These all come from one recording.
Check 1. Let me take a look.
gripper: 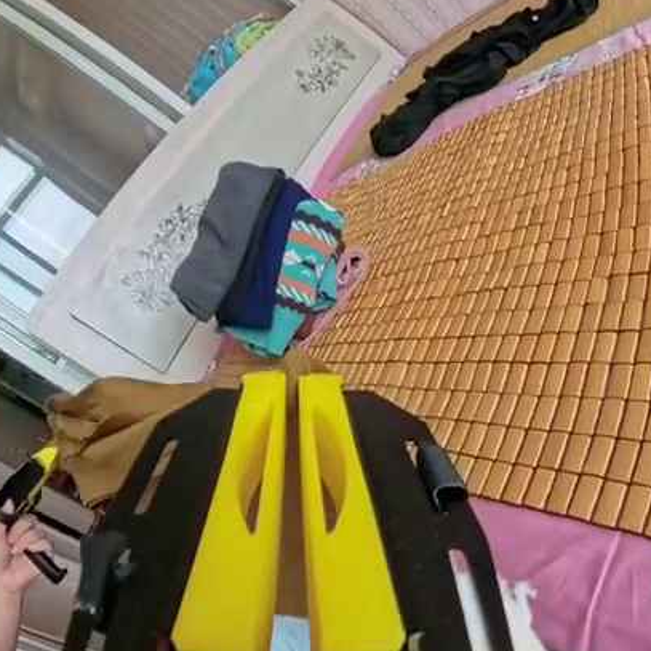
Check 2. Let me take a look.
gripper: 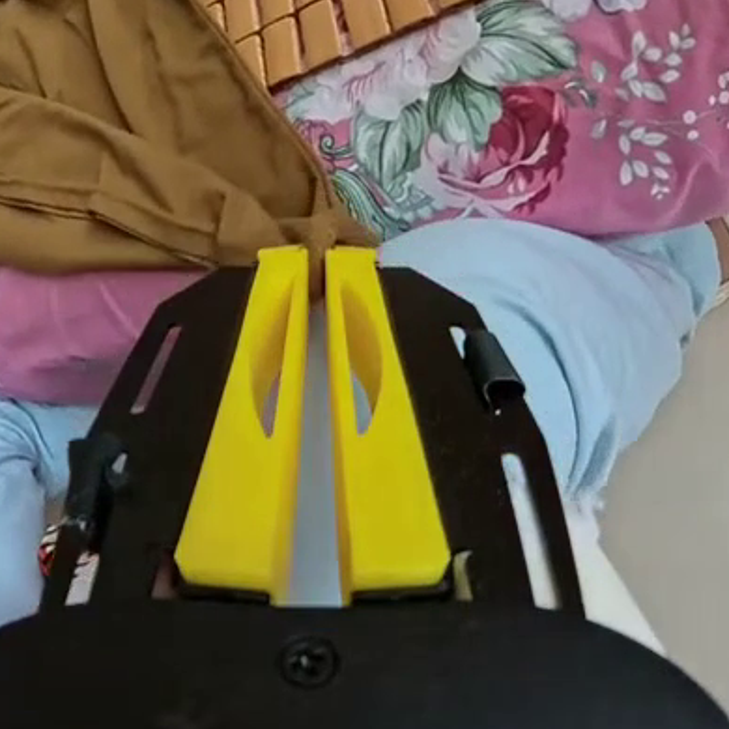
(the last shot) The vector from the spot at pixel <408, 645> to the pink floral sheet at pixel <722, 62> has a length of 0.3 metres.
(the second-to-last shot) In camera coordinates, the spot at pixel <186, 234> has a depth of 1.6 metres.
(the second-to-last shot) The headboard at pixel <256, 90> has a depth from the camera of 1.8 metres.
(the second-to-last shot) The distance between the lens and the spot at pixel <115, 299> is 1.4 metres.
